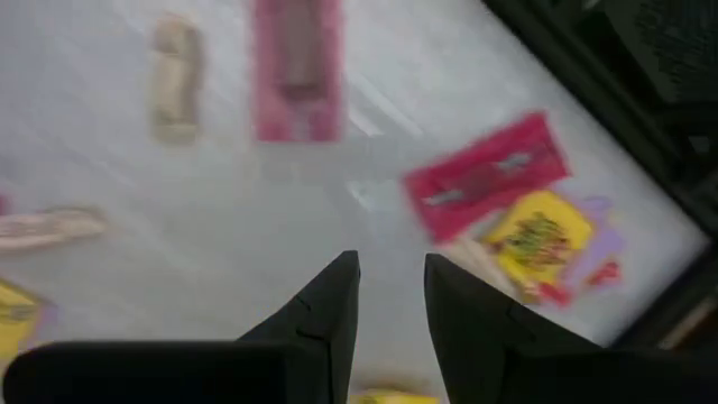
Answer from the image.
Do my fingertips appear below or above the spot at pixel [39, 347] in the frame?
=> The fingertips appear above the spot at pixel [39, 347] in the frame.
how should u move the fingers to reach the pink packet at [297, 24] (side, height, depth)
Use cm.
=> Shift 5.0cm left, 8.1cm up and 15.5cm forward.
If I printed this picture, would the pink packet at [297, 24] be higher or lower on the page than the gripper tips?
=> The pink packet at [297, 24] is higher in the picture.
